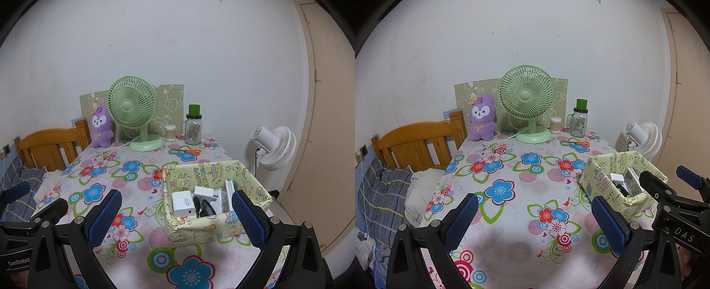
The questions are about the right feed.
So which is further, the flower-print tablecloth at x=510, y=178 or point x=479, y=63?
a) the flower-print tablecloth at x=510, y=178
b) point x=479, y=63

b

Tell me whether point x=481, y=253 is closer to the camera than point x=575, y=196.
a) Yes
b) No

a

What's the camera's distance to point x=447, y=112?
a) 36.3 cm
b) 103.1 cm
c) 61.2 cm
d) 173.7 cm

c

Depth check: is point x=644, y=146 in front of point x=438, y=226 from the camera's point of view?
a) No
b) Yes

a

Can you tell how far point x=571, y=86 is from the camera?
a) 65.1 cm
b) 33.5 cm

a

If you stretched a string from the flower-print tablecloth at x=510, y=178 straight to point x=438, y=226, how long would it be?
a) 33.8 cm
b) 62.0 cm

a

